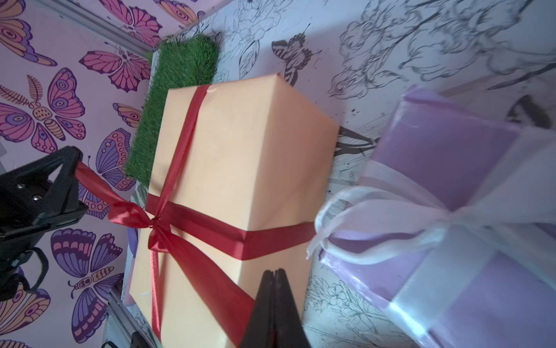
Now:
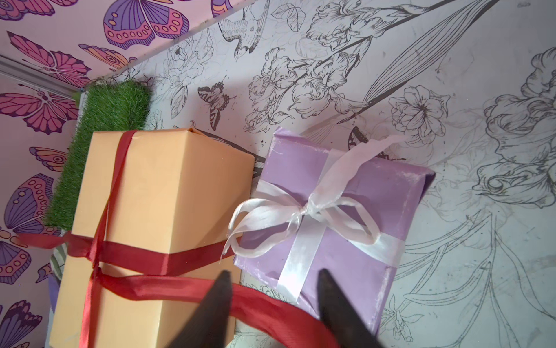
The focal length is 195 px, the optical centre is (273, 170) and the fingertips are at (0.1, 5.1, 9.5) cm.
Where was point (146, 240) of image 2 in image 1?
[220, 210]
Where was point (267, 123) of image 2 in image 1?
[363, 86]
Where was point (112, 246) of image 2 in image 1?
[182, 210]
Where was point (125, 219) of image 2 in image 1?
[197, 181]
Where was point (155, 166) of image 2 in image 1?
[233, 121]
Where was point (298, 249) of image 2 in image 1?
[434, 271]
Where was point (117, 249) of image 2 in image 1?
[187, 214]
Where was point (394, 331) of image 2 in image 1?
out of view
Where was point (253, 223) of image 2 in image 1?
[361, 220]
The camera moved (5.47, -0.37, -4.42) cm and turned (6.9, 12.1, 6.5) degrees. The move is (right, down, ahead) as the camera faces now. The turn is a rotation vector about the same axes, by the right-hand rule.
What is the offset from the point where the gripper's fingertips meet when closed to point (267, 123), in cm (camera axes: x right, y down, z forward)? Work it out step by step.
In image 1: (363, 86)
Lens distortion: small
With the camera's turn undone = (363, 86) rotated by (-6.9, -12.1, -6.5) degrees = (307, 111)
Disparity in x = 307 - 267 = 40 px
Pixels from centre = 307 - 273 = 34 px
Depth = (focal length × move right - pixels from centre × move ahead) / disparity = (195 × 5.47 - 34 × (-4.42)) / 40 = (1066.65 - (-150.28)) / 40 = 1216.93 / 40 = 30.4 cm
Right of the camera ≈ -0.9 cm
Down from the camera ≈ -6.8 cm
From the fingertips = (right, down, depth) - fingertips = (-0.9, -6.8, 30.4) - (0.1, 5.1, 9.5) = (-1.0, -11.9, 20.9) cm
Is that point where the fingertips would close? no
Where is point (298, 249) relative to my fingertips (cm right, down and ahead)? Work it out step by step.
In image 1: (434, 271)
Lens distortion: small
With the camera's turn undone = (434, 271) rotated by (-6.9, -12.1, -6.5) degrees = (392, 270)
Disparity in x = 392 - 298 = 94 px
Pixels from centre = 392 - 273 = 119 px
Depth = (focal length × move right - pixels from centre × move ahead) / disparity = (195 × 5.47 - 119 × (-4.42)) / 94 = (1066.65 - (-525.98)) / 94 = 1592.63 / 94 = 16.9 cm
Right of the camera ≈ 2.3 cm
Down from the camera ≈ 6.4 cm
From the fingertips = (right, down, depth) - fingertips = (2.3, 6.4, 16.9) - (0.1, 5.1, 9.5) = (2.2, 1.3, 7.4) cm
Is that point where the fingertips would close? no
